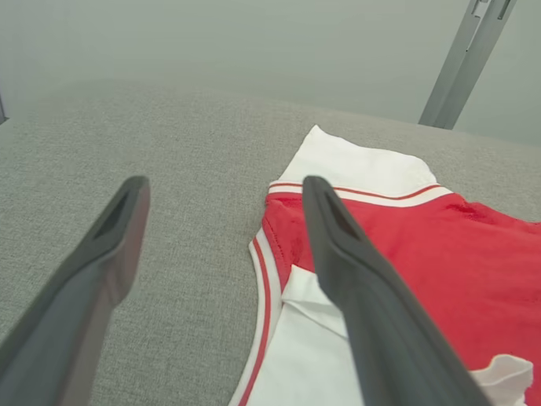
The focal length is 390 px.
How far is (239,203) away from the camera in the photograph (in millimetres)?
309

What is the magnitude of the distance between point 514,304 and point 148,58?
729 millimetres

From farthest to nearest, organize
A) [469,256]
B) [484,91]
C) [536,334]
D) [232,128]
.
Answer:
1. [484,91]
2. [232,128]
3. [469,256]
4. [536,334]

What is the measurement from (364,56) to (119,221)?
748mm

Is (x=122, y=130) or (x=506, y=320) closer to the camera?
(x=506, y=320)

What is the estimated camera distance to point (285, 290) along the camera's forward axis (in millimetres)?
238

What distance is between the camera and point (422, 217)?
0.324m

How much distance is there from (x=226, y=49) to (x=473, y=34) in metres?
0.452

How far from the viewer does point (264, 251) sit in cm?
26.6

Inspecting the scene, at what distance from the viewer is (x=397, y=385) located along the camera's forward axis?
0.214ft

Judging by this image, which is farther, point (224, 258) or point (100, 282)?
point (224, 258)

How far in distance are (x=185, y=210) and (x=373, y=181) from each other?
0.554 ft

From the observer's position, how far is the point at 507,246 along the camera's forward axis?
31.8 cm

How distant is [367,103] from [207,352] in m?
0.689

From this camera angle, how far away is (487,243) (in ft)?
1.044

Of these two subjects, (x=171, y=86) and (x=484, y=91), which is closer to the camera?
(x=171, y=86)

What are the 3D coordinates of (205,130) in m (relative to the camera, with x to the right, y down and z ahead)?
(-0.068, -0.076, 0.392)

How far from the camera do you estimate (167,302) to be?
23.4 centimetres

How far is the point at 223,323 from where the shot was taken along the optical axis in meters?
0.232

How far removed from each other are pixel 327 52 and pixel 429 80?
0.671 feet

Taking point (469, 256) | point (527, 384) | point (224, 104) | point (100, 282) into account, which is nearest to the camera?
point (100, 282)

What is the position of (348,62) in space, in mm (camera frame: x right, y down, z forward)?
(151, -274, 748)

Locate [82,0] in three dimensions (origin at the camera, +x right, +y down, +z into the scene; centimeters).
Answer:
(-37.2, -40.4, 68.1)
